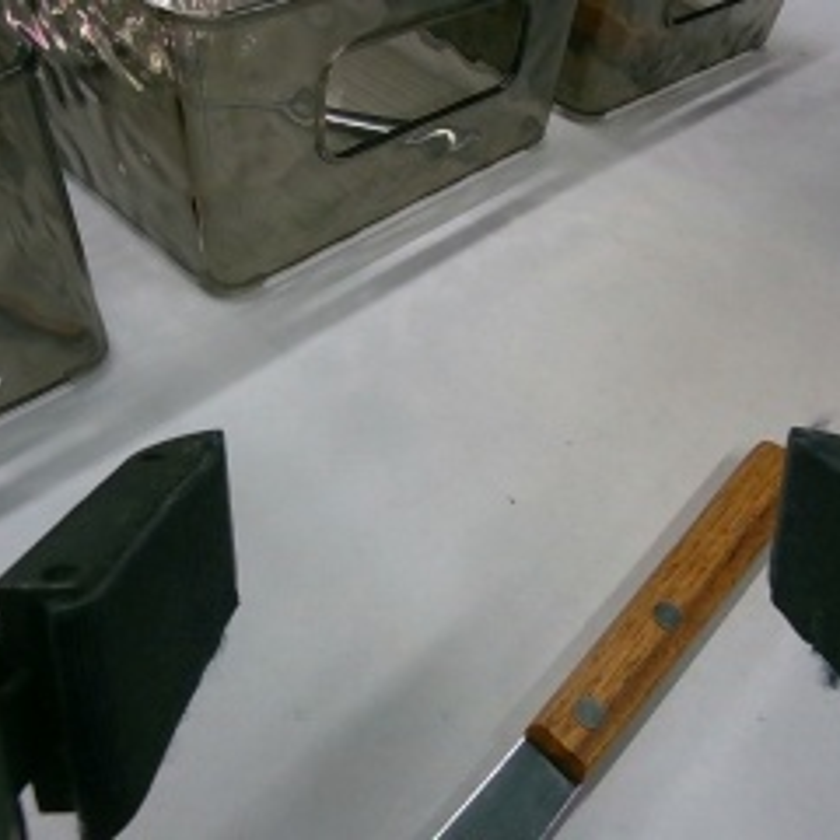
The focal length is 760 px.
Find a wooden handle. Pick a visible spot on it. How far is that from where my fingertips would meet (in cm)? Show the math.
Where the fingertips would meet: at (513, 463), depth ≈ 11.2 cm
Wooden handle: at (670, 614), depth ≈ 15.1 cm
Forward = object depth - fingertip depth = 15.1 - 11.2 = 3.9 cm
Right of the fingertips ≈ 3.5 cm
Down from the fingertips ≈ 3.2 cm
Distance = sqrt(forward^2 + right^2 + down^2) = sqrt(3.9^2 + 3.5^2 + 3.2^2) = 6.1 cm
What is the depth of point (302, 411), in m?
0.188
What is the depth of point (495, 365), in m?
0.205
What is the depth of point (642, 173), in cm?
28.0
